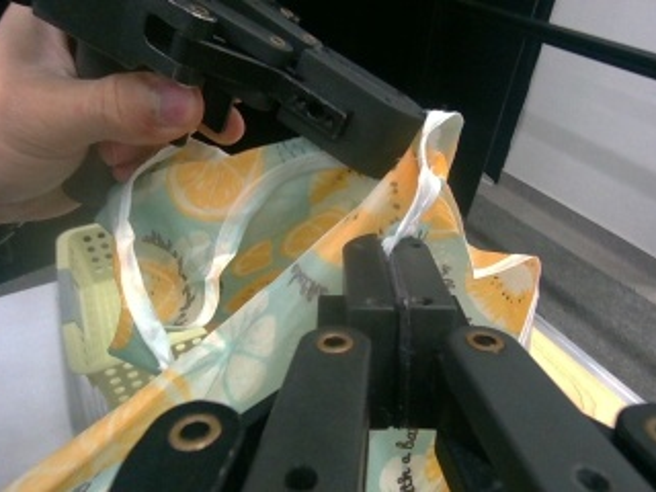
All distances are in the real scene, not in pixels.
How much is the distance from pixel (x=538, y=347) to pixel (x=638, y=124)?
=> 4.3 ft
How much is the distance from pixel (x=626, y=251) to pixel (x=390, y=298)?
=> 6.1 ft
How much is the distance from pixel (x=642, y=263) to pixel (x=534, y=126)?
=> 2.2 ft
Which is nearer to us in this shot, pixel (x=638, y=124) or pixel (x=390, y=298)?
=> pixel (x=390, y=298)
